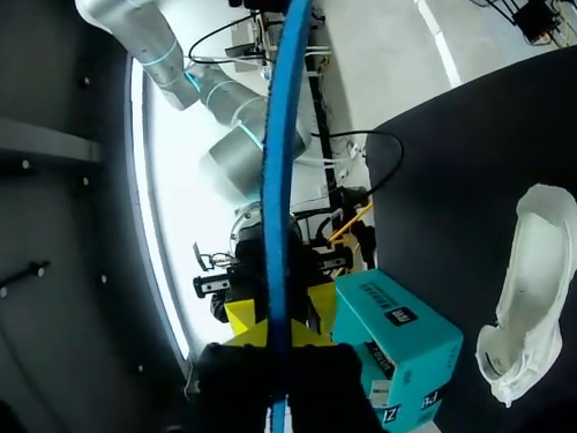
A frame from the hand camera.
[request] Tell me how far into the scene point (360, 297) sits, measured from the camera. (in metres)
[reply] ~0.55 meters.
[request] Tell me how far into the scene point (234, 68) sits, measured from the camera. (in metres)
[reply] ~2.84 meters.
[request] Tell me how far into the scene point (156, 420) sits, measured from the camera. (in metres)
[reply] ~2.19 meters.
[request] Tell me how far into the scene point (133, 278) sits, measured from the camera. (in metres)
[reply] ~2.67 meters.
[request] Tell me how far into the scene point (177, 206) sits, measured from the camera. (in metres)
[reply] ~2.98 meters.
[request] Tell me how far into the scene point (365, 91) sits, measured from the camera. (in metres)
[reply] ~1.93 meters.
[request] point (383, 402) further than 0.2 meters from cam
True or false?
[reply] True.
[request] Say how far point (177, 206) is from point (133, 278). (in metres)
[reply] ~1.16 meters.
